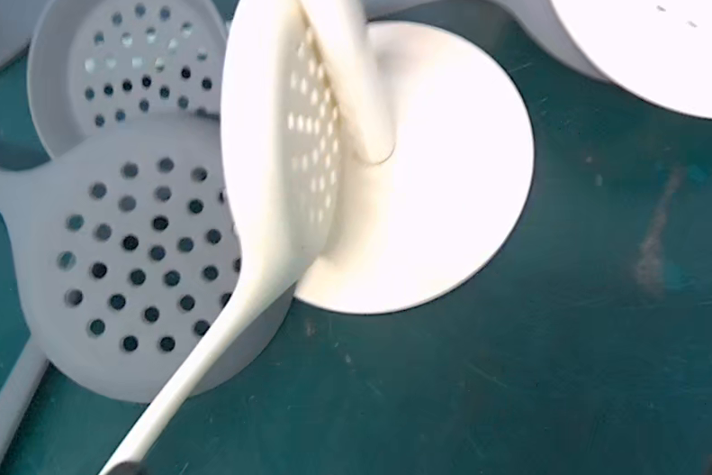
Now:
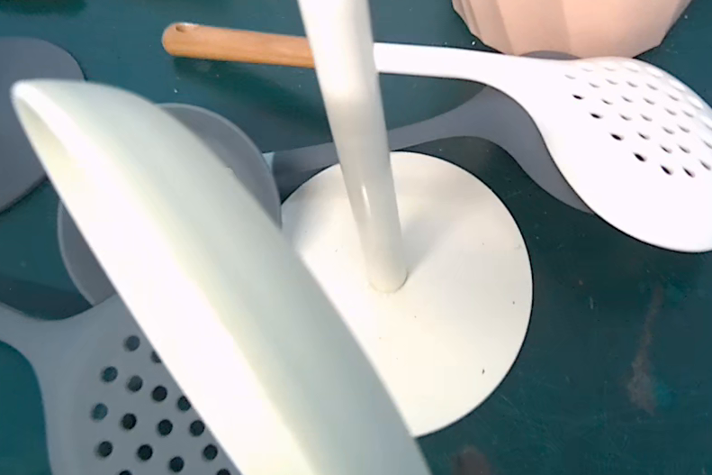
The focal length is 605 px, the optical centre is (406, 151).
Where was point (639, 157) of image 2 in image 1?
[661, 9]
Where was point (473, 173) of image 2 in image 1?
[477, 44]
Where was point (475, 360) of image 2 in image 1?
[463, 237]
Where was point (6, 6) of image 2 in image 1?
out of view
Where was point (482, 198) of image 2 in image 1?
[484, 70]
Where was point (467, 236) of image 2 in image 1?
[462, 107]
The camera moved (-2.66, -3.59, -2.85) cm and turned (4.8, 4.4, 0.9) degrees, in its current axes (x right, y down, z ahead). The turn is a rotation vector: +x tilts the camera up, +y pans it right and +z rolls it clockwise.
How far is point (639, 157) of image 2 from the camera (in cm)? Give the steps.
In image 1: (661, 9)
Lens distortion: small, but non-square pixels can throw off triangulation
Depth: about 27.9 cm
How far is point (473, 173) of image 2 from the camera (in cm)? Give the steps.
In image 1: (477, 44)
Lens distortion: small, but non-square pixels can throw off triangulation
Depth: about 34.3 cm
